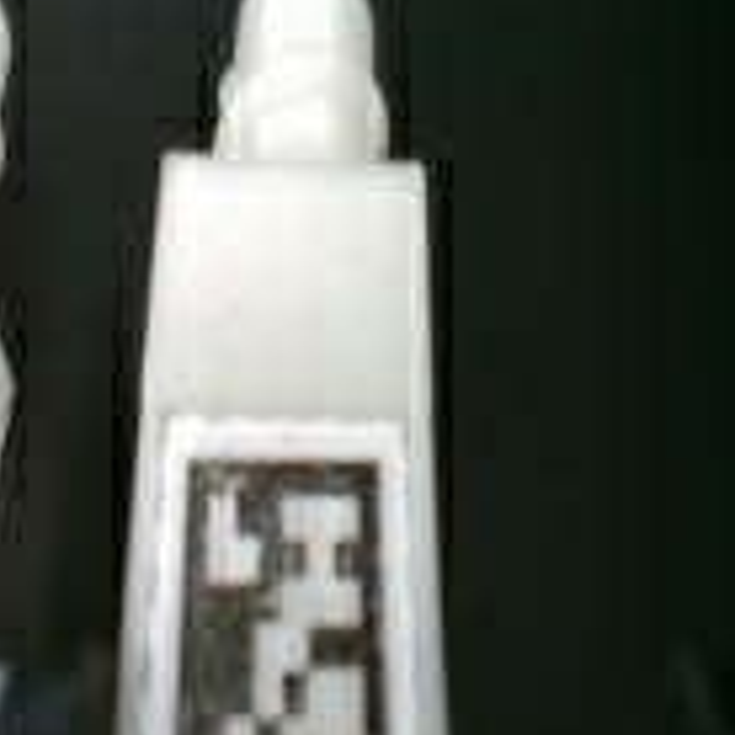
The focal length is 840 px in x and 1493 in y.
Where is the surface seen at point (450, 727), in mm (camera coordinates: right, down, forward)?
(10, 26, 110)

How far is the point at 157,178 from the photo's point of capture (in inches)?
5.23

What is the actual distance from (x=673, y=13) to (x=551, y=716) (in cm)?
7.8

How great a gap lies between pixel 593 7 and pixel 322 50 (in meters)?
0.066

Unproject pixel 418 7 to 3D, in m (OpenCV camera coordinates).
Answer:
(0.009, -0.036, 0.147)

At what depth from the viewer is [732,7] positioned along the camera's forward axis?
151 mm

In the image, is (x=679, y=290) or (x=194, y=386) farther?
(x=679, y=290)

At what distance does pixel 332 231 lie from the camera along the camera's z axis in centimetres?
9.6

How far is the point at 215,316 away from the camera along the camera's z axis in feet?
0.300

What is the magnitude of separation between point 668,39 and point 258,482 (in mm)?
97

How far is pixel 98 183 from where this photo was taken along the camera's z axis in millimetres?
132

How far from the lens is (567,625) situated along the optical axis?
11.5 cm

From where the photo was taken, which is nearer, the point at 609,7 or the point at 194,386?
the point at 194,386

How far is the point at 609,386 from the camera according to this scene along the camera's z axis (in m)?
0.126

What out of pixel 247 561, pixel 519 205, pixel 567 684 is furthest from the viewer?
pixel 519 205

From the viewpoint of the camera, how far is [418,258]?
0.315 feet

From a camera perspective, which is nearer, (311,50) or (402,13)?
(311,50)

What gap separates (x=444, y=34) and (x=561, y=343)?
0.039 m

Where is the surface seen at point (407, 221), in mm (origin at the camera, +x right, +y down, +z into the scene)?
(5, -10, 97)

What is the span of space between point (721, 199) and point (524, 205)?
3.2 cm

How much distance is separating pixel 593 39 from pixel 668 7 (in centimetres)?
1.5

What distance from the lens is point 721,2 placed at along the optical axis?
15.1 cm

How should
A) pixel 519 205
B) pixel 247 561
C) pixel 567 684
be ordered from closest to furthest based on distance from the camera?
1. pixel 247 561
2. pixel 567 684
3. pixel 519 205
